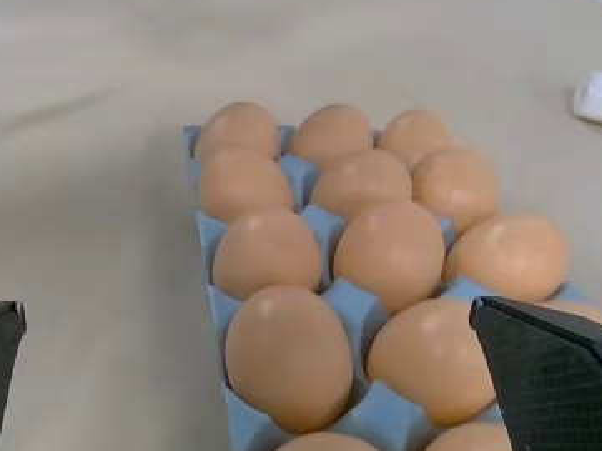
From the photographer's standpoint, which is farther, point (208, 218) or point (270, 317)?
point (208, 218)

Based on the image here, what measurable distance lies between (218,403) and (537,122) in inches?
14.17

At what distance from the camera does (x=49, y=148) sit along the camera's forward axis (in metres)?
0.366

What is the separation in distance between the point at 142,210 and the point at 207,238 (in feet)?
0.255

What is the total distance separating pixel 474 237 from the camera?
0.941 ft

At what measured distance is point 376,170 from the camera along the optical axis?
0.989 ft

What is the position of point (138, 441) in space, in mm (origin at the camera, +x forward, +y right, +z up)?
(217, -56, -74)

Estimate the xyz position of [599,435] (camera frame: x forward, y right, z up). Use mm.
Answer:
(75, 33, -23)

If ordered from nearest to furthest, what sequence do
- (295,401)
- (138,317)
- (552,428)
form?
1. (552,428)
2. (295,401)
3. (138,317)

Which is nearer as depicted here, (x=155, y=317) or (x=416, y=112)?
(x=155, y=317)

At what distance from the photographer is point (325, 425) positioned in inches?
8.39

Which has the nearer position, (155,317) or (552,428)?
(552,428)

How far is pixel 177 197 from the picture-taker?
1.135ft

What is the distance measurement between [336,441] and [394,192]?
137 millimetres

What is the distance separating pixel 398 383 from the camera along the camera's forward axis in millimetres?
221

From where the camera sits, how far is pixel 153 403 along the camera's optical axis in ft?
0.763

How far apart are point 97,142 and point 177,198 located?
0.242 ft

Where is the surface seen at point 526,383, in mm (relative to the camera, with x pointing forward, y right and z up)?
(93, 31, -22)

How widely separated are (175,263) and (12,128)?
157mm

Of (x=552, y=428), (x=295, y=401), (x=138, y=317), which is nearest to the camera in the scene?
(x=552, y=428)

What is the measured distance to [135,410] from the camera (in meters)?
0.228

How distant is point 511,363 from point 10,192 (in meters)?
0.293

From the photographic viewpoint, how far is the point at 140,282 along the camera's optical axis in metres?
0.287
